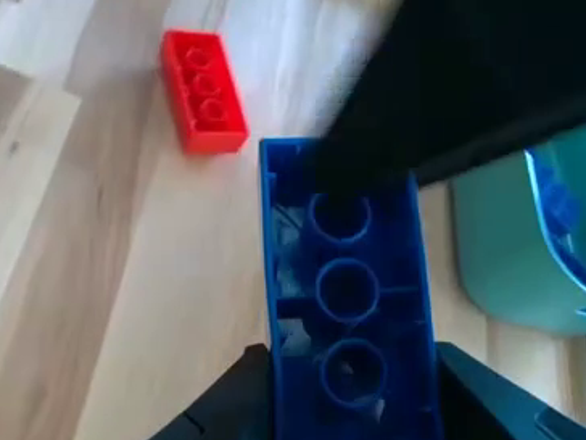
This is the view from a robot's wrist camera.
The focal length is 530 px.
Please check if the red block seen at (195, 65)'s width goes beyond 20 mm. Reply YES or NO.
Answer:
YES
